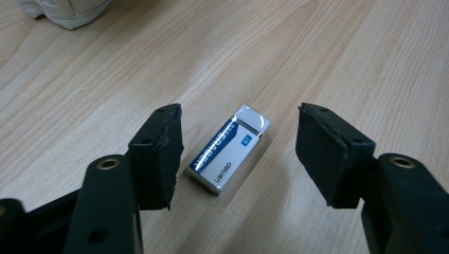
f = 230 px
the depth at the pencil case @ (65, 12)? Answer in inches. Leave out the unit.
5.2
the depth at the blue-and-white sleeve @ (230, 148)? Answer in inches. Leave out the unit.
4.1
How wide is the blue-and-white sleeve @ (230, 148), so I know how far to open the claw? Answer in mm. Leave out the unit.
17
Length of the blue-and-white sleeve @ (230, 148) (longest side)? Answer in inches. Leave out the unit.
1.7
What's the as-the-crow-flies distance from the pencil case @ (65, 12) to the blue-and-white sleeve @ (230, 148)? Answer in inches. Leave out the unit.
4.9
